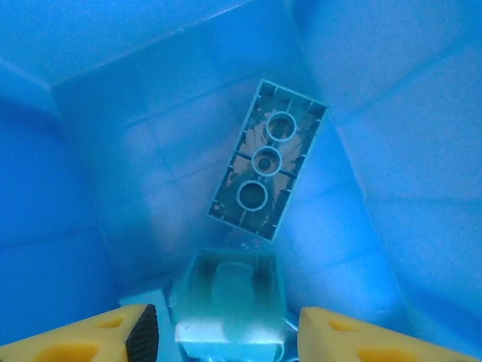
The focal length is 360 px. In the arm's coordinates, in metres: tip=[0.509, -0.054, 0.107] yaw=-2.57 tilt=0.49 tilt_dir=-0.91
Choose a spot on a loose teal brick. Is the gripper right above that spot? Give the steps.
Loose teal brick: at (228, 299)
Spot straight below the gripper: (229, 298)
Error right in the image ≈ -0.001 m
Error up in the image ≈ -0.001 m
Image right, in the arm's axes = (cos(yaw), sin(yaw)) = (cos(-2.57), sin(-2.57)) = (-0.841, -0.541)
Image up, in the arm's axes = (-sin(yaw), cos(yaw)) = (0.541, -0.841)
Move = error right * image right + error up * image up = -0.001 * (-0.841, -0.541) + (-0.001) * (0.541, -0.841) = (0.000, 0.001) m
New position = tip + move = (0.509, -0.054) + (0.000, 0.001) = (0.509, -0.053) m
Length of the move = sqrt(0.000^2 + 0.001^2) = 0.001 m
Lined up (within 0.02 m)? 0.001 < 0.02, so yes
